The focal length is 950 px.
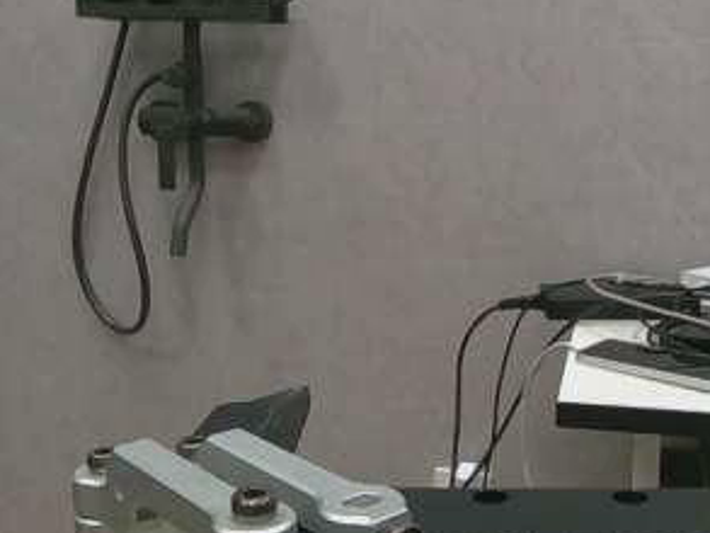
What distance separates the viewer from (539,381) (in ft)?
4.541

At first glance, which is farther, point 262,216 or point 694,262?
point 262,216

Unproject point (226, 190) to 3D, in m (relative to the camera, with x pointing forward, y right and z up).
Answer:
(1.479, -0.191, 0.118)

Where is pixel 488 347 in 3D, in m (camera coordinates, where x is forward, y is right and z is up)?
(1.412, 0.200, -0.120)

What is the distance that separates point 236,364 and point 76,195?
1.190 ft

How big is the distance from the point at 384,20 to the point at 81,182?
1.780 feet

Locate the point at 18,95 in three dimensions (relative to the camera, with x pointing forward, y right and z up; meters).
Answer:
(1.545, -0.519, 0.270)

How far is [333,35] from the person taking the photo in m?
1.383

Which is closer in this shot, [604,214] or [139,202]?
[604,214]

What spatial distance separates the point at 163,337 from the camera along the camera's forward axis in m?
1.559

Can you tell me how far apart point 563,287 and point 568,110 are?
0.994 ft

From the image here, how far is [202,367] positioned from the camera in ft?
5.087

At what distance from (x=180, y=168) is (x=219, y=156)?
0.061 meters

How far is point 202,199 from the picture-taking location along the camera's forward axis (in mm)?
1493

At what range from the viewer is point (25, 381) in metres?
1.643

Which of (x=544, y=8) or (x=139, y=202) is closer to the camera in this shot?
(x=544, y=8)

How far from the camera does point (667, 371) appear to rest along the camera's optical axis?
0.890 metres

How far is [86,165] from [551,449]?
32.67 inches

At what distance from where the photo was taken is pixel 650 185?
129.7 centimetres

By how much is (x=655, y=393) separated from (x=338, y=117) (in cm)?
71.1

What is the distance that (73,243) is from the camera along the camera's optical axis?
1563 millimetres
